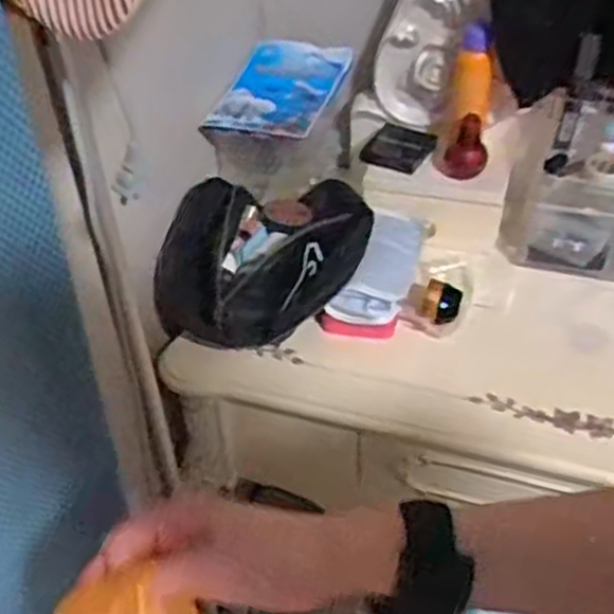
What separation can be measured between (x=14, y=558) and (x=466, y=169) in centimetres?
73.3

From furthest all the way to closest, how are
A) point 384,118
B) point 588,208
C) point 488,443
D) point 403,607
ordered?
point 384,118, point 588,208, point 488,443, point 403,607

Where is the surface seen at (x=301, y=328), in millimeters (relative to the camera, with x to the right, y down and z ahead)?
(-8, 27, 989)

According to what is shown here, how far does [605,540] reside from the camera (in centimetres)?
40.8

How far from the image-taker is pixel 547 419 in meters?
0.908

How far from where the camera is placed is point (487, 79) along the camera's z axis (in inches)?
41.71

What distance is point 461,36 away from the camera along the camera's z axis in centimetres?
103.9

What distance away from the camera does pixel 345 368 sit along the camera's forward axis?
970 millimetres

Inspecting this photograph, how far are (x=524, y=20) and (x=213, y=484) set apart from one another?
26.76 inches

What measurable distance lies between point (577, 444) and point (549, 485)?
63mm

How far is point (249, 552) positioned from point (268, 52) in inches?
32.32

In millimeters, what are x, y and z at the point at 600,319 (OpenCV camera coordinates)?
(351, 18, 1036)

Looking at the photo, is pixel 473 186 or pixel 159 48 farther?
pixel 159 48

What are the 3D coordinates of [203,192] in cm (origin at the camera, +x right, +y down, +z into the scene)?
(-12.4, -13.5, 98.8)

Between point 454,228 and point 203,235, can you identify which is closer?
point 203,235

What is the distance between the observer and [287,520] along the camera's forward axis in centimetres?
41.3

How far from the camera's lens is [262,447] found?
1051mm

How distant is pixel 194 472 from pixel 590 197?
593 mm

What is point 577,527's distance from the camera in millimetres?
412

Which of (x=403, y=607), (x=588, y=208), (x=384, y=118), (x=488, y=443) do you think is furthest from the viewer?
(x=384, y=118)

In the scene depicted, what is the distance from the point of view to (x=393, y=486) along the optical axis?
1.005 meters

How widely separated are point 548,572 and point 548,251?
710 mm

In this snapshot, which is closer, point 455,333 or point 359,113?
point 455,333
